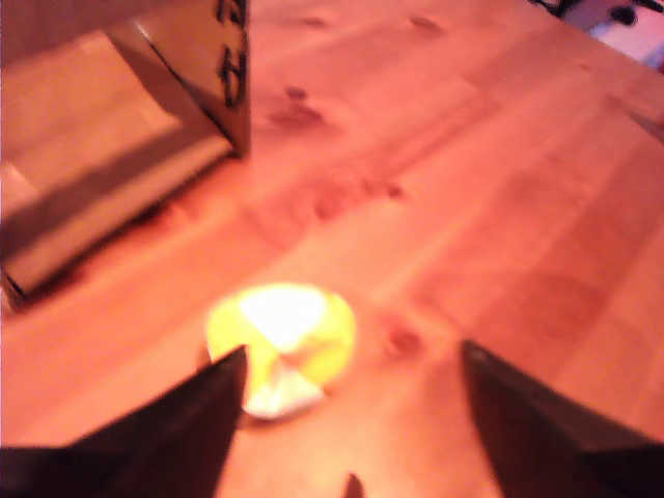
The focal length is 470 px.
1. nearer the camera? the spot at pixel (223,422) or the spot at pixel (305,135)
the spot at pixel (223,422)
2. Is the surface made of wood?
Yes, it looks wooden.
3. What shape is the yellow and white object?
It looks round, like a small ball.
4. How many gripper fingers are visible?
Two.
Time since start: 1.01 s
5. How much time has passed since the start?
1.01 s
